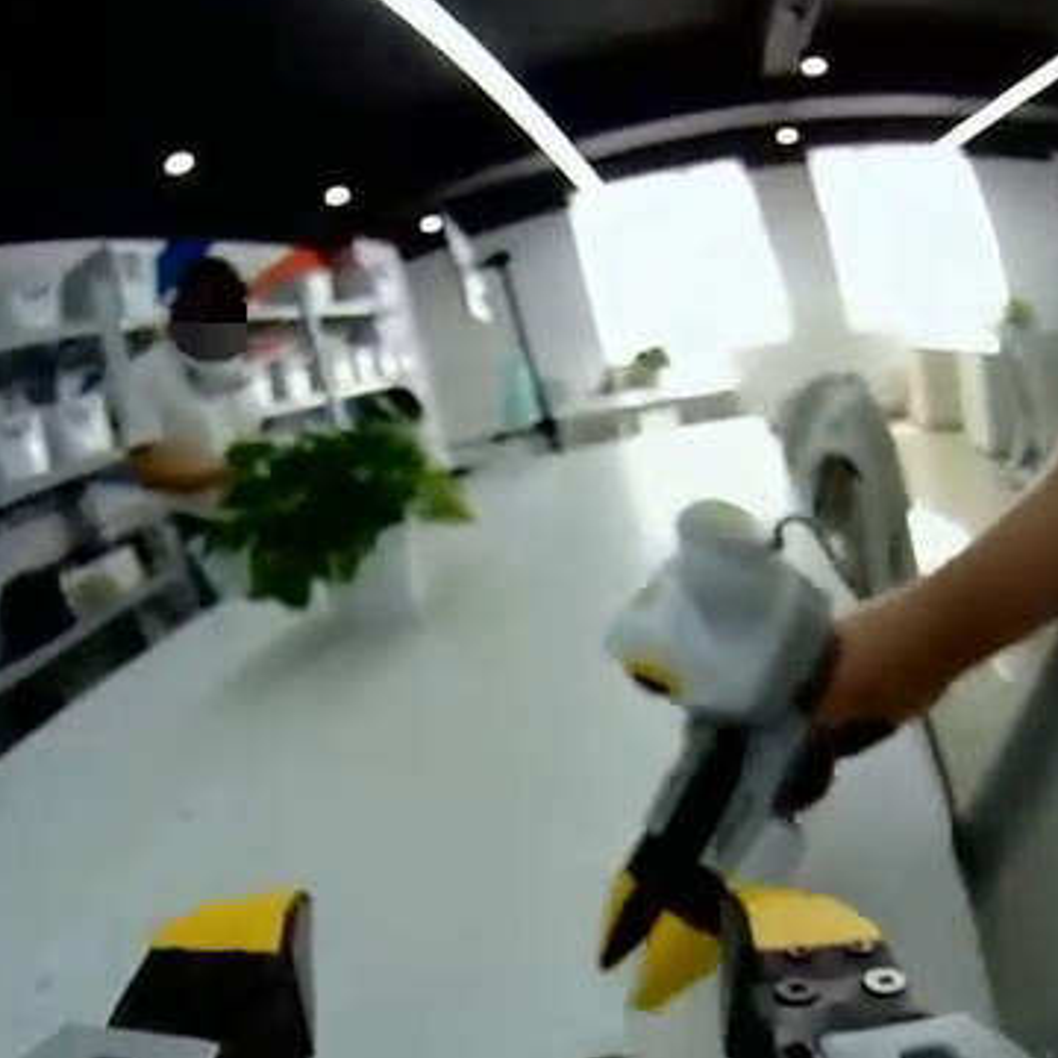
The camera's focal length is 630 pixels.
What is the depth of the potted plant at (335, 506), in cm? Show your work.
True size ≈ 20.4 cm
Edge pixels: (324, 585), (346, 431)
Size in the image = √((346 − 324)² + (585 − 431)²) = 156 px
Depth = focal length × true size ÷ size in the image = 630 × 20.4 ÷ 156 = 82.4 cm
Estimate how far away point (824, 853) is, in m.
0.303
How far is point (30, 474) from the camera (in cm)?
168.7
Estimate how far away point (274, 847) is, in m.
0.441
